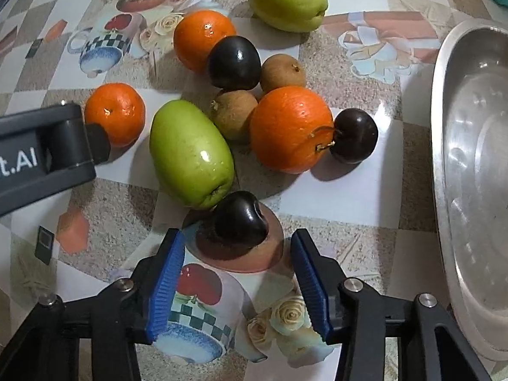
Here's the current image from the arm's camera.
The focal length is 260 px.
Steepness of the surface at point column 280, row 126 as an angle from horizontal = 20 degrees
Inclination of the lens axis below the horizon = 82 degrees
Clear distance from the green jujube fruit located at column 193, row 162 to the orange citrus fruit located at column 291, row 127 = 10 mm
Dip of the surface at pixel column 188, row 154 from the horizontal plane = 7 degrees
